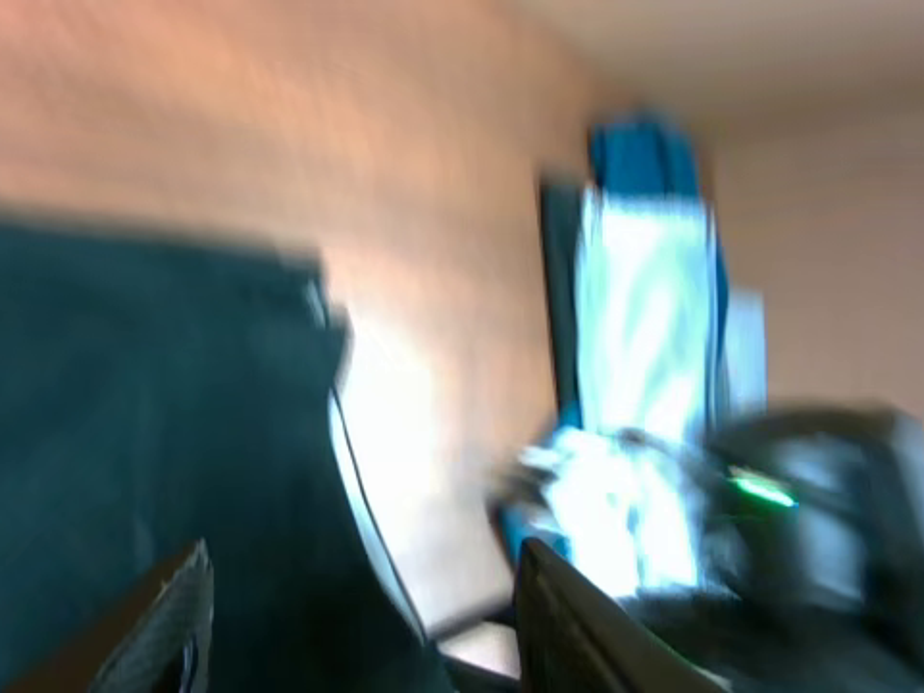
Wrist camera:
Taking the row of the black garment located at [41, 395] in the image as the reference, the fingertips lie below it.
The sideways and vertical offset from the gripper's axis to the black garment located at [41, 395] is 5.0 in to the left and 2.0 in down.
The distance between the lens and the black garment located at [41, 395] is 9.6 in.
